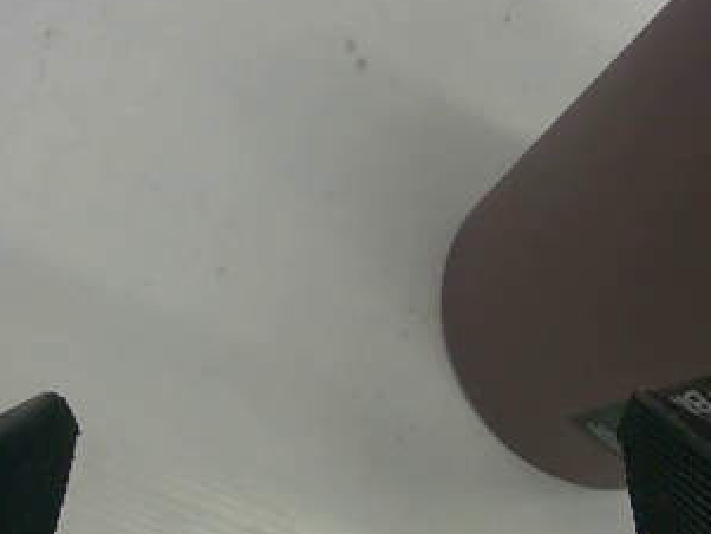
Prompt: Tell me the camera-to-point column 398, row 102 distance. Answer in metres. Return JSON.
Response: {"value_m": 0.442}

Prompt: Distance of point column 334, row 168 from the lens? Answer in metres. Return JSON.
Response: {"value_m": 0.415}

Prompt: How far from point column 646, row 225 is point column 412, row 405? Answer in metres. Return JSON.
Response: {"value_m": 0.147}

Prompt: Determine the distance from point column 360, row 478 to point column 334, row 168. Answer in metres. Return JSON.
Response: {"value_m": 0.138}

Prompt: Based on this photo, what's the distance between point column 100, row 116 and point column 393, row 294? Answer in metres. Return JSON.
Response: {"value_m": 0.143}

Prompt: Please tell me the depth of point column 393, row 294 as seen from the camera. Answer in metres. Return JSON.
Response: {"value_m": 0.402}

